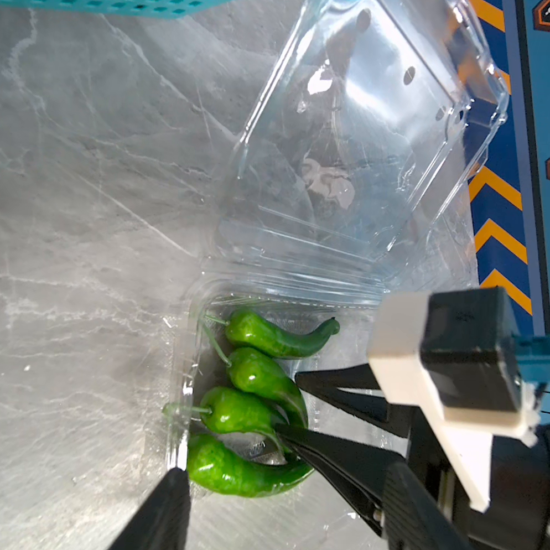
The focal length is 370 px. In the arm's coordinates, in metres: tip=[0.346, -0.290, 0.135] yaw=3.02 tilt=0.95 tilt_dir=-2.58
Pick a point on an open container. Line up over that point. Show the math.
Open container: at (187, 394)
Spot straight below the gripper: (108, 403)
Gap right in the picture ~ 0.042 m
Gap up in the picture ~ -0.003 m
Picture right, in the arm's axes = (cos(yaw), sin(yaw)) = (cos(3.02), sin(3.02)) = (-0.993, 0.121)
Picture up, in the arm's axes = (-sin(yaw), cos(yaw)) = (-0.121, -0.993)
Move = gap right * picture right + gap up * picture up = 0.042 * (-0.993, 0.121) + (-0.003) * (-0.121, -0.993) = (-0.041, 0.008) m
Target = tip + move = (0.346, -0.290) + (-0.041, 0.008) = (0.305, -0.282) m
Distance to move = sqrt((-0.041)**2 + 0.008**2) = 0.042 m
Lined up already (within 0.02 m)? 0.042 >= 0.02, so no
